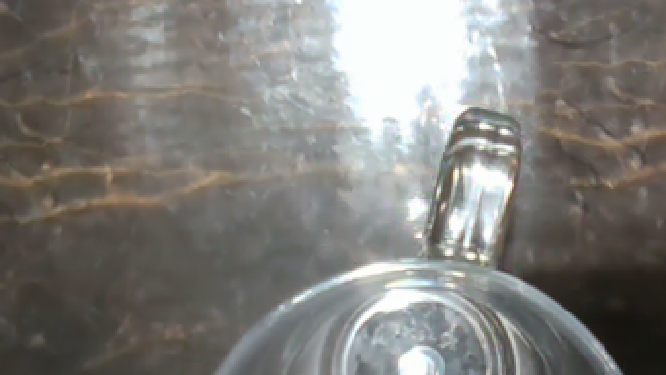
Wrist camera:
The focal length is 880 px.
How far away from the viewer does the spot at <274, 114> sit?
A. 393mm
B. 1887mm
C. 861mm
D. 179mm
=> A
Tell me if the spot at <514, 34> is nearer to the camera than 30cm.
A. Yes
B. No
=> B
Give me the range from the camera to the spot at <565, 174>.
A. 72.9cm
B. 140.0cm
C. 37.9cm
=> C
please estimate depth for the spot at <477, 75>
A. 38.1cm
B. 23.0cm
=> A
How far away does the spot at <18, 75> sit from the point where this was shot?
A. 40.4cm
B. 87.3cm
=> A
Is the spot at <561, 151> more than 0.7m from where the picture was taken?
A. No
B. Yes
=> A
